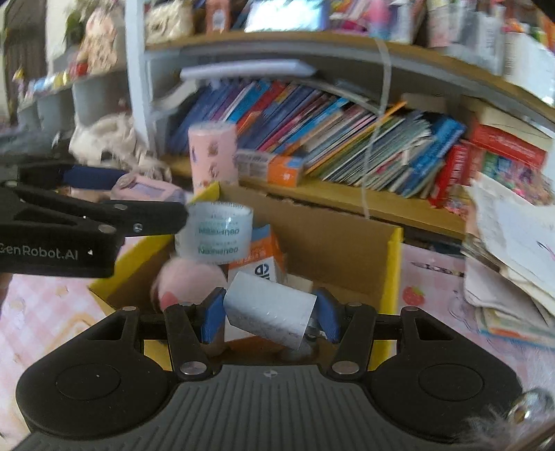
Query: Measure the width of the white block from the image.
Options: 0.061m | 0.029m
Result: 0.029m
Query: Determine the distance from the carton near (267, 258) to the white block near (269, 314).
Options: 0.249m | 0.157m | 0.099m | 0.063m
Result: 0.157m
